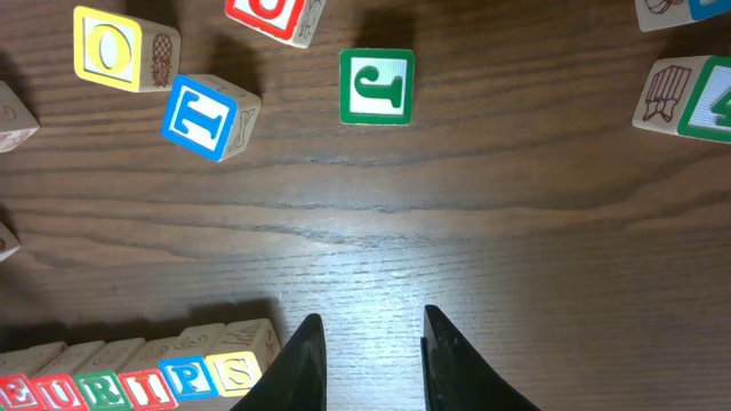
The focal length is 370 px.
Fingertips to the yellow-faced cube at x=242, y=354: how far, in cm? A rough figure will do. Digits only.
14
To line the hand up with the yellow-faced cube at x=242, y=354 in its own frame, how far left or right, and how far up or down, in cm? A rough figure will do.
7 to the left, 9 down
